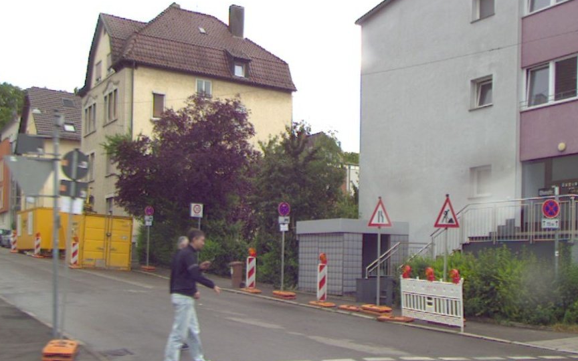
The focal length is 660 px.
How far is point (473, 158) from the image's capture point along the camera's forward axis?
20940mm

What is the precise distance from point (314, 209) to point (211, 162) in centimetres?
808

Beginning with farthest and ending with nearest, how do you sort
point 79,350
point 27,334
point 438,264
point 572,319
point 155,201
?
point 155,201 > point 438,264 > point 572,319 > point 27,334 > point 79,350

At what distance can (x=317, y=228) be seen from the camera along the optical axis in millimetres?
22698

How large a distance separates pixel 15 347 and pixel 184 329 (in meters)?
2.92

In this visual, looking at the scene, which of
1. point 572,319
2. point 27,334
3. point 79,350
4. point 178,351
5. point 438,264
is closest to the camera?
point 178,351

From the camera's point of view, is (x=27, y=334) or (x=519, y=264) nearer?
(x=27, y=334)

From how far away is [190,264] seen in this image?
29.3 feet

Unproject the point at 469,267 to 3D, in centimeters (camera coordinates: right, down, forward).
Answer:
(452, 211, 1645)

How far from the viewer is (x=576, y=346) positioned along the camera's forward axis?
1206 cm

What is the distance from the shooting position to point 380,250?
954 inches

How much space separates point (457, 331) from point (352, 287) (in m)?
7.87

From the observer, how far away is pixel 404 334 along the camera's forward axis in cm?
1263

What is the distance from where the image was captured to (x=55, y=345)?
9179 mm

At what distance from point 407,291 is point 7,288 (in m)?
11.8

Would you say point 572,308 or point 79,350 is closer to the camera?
point 79,350

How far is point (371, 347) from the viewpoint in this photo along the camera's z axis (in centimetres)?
1063

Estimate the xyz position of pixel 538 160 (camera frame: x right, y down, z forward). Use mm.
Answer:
(7289, -549, 19595)

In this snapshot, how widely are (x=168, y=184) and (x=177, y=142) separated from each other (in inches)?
78.8

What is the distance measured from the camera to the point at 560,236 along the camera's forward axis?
16.4 m

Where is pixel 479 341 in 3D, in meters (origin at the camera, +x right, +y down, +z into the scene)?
(3.57, 2.90, 12.21)

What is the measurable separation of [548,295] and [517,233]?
2572 mm

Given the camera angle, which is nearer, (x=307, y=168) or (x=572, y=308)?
(x=572, y=308)
